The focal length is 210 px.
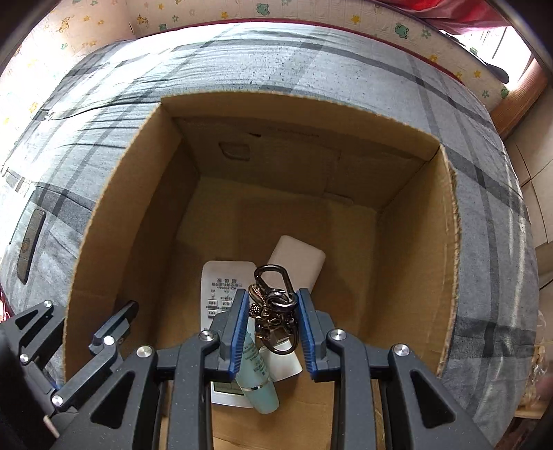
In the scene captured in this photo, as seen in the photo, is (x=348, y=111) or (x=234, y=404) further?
(x=234, y=404)

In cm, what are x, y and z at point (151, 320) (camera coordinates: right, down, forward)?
(-12.3, 8.2, 18.1)

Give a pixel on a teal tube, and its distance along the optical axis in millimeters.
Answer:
(259,384), 129 millimeters

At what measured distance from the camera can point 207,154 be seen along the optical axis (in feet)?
0.631

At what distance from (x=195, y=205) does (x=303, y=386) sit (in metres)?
0.213

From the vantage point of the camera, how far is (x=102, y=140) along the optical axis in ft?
0.938

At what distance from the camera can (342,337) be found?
0.075 metres

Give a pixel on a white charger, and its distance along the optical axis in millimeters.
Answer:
(297, 260), 171 millimeters

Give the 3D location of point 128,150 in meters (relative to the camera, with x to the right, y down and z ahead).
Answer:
(-0.100, -0.063, 0.114)

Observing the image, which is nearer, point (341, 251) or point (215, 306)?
point (215, 306)

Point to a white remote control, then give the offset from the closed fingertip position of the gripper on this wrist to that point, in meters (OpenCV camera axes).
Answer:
(221, 280), offset (-0.043, -0.003, 0.041)

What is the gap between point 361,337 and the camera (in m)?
0.172

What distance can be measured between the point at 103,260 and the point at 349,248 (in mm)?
210

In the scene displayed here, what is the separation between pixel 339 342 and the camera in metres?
0.072

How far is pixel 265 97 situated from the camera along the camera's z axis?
119 mm

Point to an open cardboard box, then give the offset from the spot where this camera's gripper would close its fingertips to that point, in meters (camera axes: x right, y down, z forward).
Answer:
(114, 222), offset (-0.108, -0.049, -0.014)

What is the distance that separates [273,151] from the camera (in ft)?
0.558

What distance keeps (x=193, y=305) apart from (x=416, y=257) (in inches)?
7.64

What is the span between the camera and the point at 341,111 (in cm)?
11.4

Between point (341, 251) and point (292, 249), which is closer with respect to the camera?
point (292, 249)

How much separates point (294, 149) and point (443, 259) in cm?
13.4

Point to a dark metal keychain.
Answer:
(275, 301)

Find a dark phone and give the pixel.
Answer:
(31, 249)
